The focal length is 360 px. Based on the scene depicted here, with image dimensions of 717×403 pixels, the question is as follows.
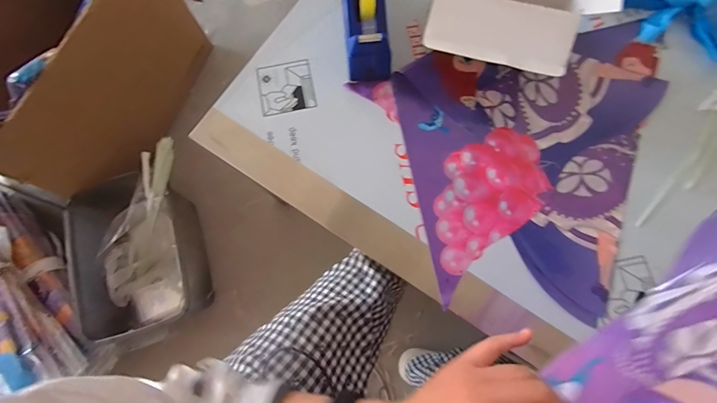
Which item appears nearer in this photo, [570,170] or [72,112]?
[570,170]

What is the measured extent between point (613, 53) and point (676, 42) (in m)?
0.108

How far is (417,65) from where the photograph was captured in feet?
1.946

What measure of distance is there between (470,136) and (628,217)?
0.264 metres

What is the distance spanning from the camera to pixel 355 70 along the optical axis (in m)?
0.566

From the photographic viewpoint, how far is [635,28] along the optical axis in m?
0.608

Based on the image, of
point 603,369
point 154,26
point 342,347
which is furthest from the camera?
point 154,26

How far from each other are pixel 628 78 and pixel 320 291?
0.618 metres

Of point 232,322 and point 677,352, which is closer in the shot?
point 677,352

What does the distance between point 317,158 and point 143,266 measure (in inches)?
24.89

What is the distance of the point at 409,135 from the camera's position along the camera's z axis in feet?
1.883

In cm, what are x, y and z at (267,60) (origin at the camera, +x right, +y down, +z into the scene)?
(-15.6, -24.2, 61.0)

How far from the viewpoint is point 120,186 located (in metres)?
0.914

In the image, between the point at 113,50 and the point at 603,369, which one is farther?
the point at 113,50

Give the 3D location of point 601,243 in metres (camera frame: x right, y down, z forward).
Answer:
(0.359, 0.062, 0.526)

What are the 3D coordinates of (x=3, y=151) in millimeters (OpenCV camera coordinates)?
(-678, -96, 679)

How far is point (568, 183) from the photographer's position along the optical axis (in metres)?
0.550

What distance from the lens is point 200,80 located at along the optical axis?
1.124 meters

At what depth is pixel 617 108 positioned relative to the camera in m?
0.577

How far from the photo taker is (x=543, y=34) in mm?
494

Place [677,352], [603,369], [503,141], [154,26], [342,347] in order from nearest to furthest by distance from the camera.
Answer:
[677,352] < [603,369] < [342,347] < [503,141] < [154,26]

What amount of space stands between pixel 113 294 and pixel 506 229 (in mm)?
929

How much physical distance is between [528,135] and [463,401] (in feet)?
1.497
